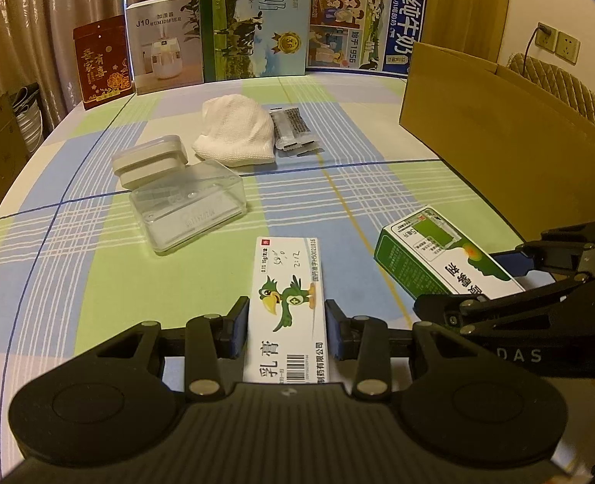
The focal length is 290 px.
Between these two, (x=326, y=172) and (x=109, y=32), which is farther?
(x=109, y=32)

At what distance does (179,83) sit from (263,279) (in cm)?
47.3

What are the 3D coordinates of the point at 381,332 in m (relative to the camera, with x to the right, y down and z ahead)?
(0.028, 0.030, 0.091)

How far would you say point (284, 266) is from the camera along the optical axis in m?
0.157

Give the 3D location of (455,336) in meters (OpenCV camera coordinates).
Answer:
(0.053, 0.032, 0.082)

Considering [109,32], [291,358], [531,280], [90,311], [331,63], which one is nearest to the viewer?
[291,358]

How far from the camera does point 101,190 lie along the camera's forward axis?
24.2 cm

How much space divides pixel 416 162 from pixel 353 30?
1.280 feet

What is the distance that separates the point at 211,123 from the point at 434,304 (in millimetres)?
260

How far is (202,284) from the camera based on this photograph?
181 mm

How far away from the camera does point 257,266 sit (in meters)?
0.155

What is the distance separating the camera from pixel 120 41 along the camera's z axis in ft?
1.140

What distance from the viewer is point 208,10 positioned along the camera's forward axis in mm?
356

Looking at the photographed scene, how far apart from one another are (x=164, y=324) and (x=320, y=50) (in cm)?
58.3

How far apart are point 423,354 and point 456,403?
0.025m

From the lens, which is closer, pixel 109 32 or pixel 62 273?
pixel 62 273

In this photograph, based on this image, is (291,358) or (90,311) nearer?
(291,358)

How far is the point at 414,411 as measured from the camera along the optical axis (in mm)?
50

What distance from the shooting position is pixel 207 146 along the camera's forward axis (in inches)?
10.50

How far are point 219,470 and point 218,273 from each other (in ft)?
0.517

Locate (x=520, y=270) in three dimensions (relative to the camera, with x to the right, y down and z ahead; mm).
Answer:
(154, 21, 153)

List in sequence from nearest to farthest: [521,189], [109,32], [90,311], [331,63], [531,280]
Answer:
[90,311], [531,280], [521,189], [109,32], [331,63]

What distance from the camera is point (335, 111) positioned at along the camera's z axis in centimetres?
38.6
